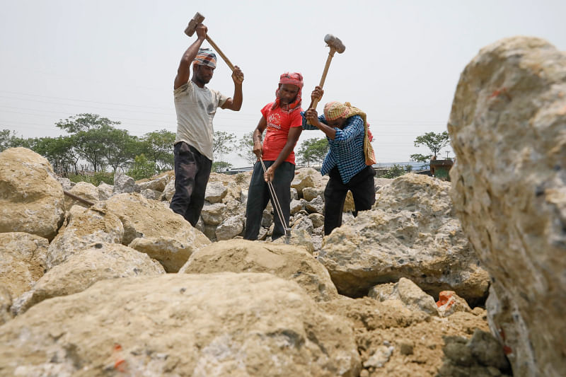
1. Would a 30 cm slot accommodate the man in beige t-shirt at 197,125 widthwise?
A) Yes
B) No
B)
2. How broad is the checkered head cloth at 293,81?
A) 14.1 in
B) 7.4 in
B)
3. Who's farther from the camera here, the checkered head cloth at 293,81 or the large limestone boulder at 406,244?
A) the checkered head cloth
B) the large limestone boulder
A)
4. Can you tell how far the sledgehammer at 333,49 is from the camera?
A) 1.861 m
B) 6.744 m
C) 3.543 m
C)
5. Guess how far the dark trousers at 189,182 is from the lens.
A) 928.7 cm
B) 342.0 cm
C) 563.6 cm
B)
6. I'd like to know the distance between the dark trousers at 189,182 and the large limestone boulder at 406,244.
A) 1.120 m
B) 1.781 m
B)
